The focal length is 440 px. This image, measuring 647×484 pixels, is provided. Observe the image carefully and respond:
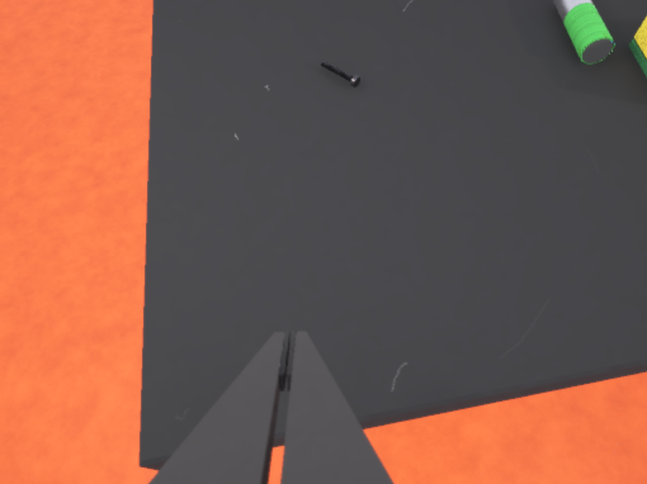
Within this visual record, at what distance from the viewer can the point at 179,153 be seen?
285 mm

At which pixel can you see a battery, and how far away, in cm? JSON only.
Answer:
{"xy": [585, 29], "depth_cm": 30.7}

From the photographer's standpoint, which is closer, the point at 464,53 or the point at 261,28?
the point at 464,53

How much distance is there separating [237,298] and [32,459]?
112.4 centimetres

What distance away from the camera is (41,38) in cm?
187.0

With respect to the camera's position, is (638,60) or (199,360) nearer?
(199,360)

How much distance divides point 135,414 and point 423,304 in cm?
106.0

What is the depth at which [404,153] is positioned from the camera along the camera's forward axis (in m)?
0.278

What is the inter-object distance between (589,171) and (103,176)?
1.501 metres

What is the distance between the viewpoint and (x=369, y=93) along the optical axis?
0.308 meters

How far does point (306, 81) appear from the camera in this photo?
1.037ft

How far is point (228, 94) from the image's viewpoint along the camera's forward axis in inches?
12.29

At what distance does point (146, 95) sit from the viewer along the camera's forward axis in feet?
5.453

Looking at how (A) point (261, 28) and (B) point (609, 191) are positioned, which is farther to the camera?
(A) point (261, 28)

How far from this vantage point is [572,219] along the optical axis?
0.249 meters

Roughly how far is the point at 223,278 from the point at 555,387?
176 millimetres

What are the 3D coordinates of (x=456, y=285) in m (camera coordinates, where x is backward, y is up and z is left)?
(-0.230, -0.023, -0.069)

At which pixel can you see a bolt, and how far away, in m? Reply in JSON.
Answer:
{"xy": [341, 74], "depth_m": 0.311}

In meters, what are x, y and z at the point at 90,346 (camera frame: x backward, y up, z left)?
(-1.165, -0.275, 0.612)
